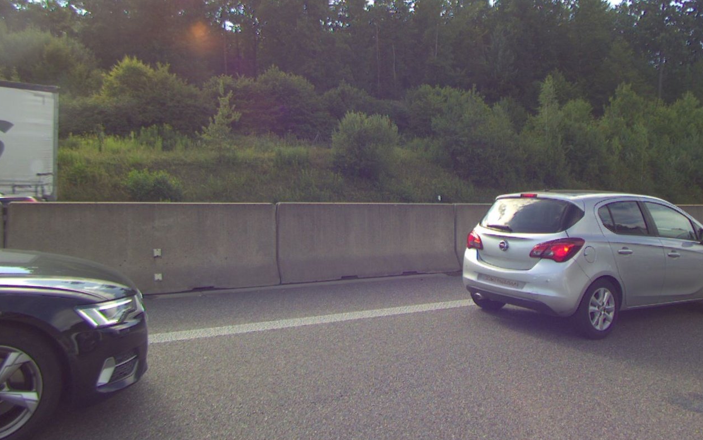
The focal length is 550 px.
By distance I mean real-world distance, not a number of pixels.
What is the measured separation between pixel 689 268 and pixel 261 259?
556 cm

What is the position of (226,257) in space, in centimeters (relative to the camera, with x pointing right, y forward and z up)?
(-182, 798, -51)

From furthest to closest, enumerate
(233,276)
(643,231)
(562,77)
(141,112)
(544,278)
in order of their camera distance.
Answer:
(562,77) → (141,112) → (233,276) → (643,231) → (544,278)

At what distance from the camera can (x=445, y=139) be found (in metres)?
40.8

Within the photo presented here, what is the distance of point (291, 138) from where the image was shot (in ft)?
131

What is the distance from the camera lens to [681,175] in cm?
5239

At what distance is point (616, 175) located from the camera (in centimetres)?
4791

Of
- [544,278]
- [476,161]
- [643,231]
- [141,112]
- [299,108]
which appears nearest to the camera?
[544,278]

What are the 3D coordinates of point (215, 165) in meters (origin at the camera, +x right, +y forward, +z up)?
(-7.69, 30.79, 2.94)

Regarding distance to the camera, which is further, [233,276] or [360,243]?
[360,243]

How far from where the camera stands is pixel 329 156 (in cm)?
3560

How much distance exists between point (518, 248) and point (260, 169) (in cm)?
2739

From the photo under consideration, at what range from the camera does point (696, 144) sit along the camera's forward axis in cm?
5404

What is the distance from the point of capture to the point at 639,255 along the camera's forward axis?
5.96 meters

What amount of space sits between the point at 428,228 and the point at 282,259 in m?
2.87

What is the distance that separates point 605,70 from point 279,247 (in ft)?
260

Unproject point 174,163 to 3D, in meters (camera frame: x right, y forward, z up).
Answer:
(-9.63, 29.77, 2.94)

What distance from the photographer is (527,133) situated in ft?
139

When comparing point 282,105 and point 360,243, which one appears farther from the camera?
point 282,105

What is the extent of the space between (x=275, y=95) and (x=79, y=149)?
1067 inches

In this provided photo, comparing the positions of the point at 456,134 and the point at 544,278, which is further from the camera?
the point at 456,134

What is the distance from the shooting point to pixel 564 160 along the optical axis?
4578cm

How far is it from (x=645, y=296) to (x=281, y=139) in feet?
115
